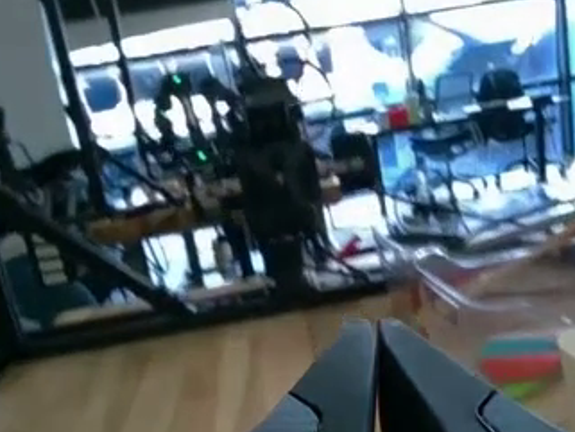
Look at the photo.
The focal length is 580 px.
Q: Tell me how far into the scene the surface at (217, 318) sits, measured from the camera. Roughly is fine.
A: 0.7 m
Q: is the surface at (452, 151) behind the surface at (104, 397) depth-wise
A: Yes
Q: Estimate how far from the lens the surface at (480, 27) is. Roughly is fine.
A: 4.5 m
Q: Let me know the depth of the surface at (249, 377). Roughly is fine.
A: 0.6 m
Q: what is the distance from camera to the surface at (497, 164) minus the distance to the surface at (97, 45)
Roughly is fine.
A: 0.9 m
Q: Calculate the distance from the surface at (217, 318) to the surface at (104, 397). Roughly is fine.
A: 0.2 m
